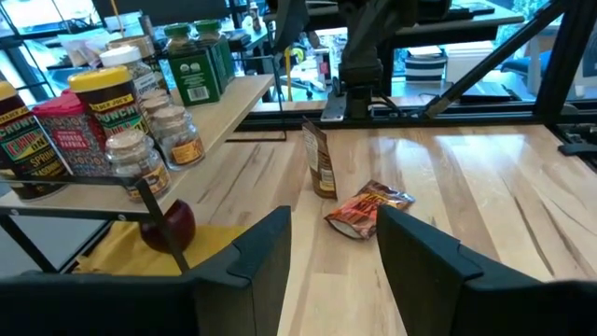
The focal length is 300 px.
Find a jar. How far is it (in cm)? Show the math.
Position in the image: (131, 154)
Edge pixels: (116, 175), (158, 155)
Size in pixels = sqrt((158 - 116)^2 + (175 - 155)^2) = 47 px
Actual size: about 3.9 cm
Distance = focal length * actual size / size in pixels = 300 * 3.9 / 47 = 24.9 cm
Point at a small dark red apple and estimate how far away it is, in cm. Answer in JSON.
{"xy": [179, 215], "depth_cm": 39.1}
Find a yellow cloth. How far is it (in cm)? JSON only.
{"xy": [123, 257], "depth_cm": 41.1}
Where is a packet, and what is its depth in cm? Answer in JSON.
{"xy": [353, 217], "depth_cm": 41.5}
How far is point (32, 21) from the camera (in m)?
3.320
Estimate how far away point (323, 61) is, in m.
3.257
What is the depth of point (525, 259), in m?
0.347
